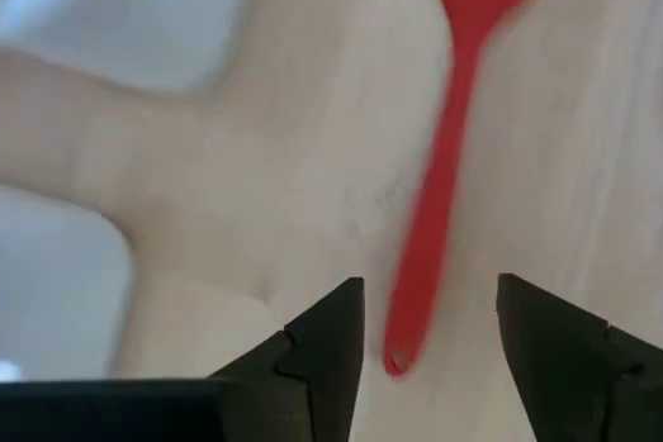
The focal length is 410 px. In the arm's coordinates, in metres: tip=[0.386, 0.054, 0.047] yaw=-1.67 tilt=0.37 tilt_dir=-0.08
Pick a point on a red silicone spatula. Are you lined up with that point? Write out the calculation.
Red silicone spatula: pixel (420, 266)
Going straight down, the gripper lands at: (416, 268)
Gap right in the picture ≈ 0.001 m
Gap up in the picture ≈ 0.000 m
Picture right, in the arm's axes = (cos(yaw), sin(yaw)) = (cos(-1.67), sin(-1.67)) = (-0.099, -0.995)
Picture up, in the arm's axes = (-sin(yaw), cos(yaw)) = (0.995, -0.099)
Move = gap right × picture right + gap up × picture up = 0.001 × (-0.099, -0.995) + 0.000 × (0.995, -0.099) = (0.000, -0.001) m
Target = tip + move = (0.386, 0.054) + (0.000, -0.001) = (0.386, 0.053) m
Distance to move = √(0.000² + (-0.001)²) = 0.001 m
Lined up (within 0.02 m)? 0.001 < 0.02, so yes
